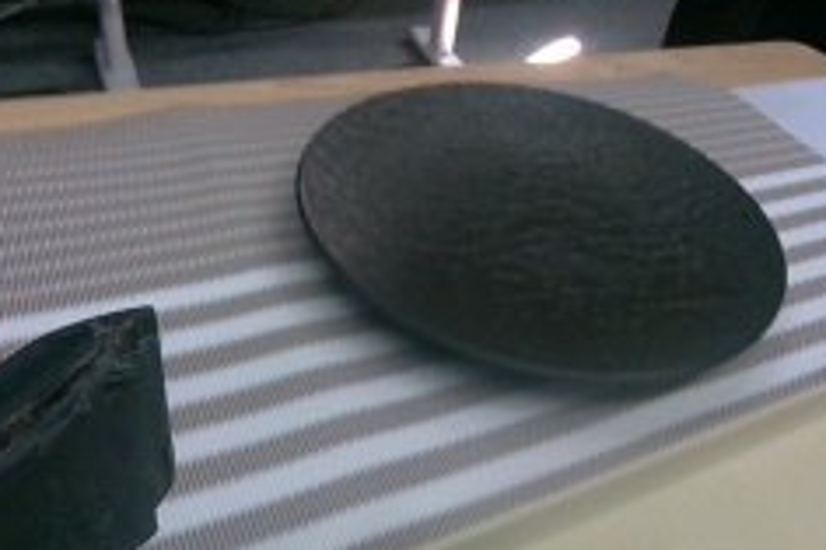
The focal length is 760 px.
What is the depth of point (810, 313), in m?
0.337
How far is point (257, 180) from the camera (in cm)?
34.0
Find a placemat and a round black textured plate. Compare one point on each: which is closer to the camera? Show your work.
Placemat: pixel (362, 443), depth ≈ 24.4 cm
Round black textured plate: pixel (547, 236), depth ≈ 33.2 cm
Compare the depths: 24.4 < 33.2
Answer: placemat
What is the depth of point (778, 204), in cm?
40.6
